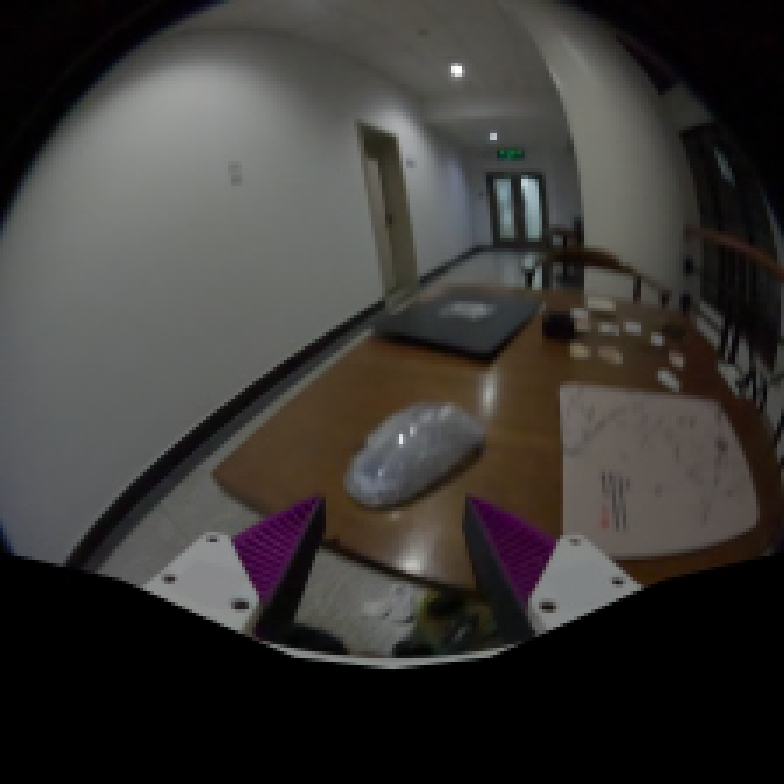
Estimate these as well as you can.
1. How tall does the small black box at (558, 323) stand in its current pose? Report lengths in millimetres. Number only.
32
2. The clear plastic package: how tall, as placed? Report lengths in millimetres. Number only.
33
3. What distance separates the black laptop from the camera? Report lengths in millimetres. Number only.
458
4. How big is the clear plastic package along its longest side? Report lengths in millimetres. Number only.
114
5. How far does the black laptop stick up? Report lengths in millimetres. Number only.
20
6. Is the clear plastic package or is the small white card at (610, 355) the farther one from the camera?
small white card
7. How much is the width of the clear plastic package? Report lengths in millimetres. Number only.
62
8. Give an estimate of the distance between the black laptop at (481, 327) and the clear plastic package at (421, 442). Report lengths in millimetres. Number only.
290
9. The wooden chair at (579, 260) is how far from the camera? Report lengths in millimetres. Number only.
1110
